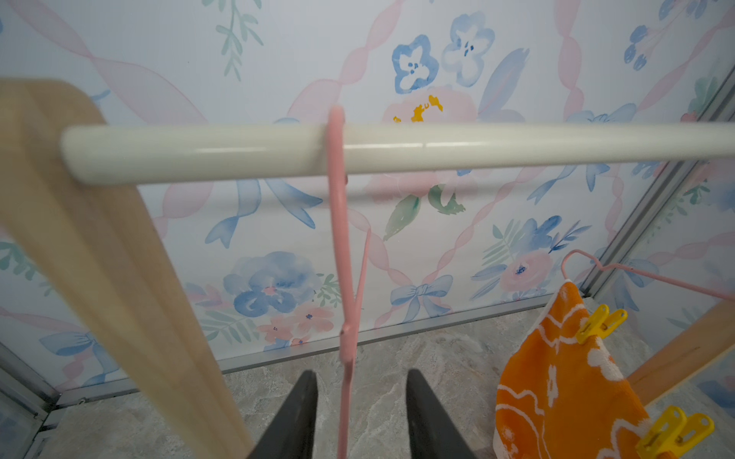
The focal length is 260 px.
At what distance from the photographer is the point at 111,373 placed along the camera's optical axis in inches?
17.83

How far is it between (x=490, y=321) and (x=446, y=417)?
0.595 meters

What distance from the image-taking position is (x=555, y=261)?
0.612 meters

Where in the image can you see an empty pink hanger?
[343, 278]

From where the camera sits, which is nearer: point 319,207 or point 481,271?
point 319,207

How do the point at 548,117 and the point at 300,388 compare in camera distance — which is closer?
the point at 300,388

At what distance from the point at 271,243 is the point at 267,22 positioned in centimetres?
25.7

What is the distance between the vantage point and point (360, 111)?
1.076 feet

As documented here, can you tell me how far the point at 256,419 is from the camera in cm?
41.3

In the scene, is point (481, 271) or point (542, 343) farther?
point (481, 271)

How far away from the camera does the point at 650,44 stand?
37.5 cm

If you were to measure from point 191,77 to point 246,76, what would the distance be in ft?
0.180

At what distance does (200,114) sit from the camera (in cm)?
28.7

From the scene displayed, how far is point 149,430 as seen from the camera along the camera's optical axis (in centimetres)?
39.7

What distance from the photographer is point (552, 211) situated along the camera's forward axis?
51.5 centimetres

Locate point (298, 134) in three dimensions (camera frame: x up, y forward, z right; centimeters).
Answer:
(2.4, 6.7, -1.7)

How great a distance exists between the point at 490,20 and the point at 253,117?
0.306m

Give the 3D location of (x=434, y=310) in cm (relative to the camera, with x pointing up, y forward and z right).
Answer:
(-16.7, 59.3, 16.7)
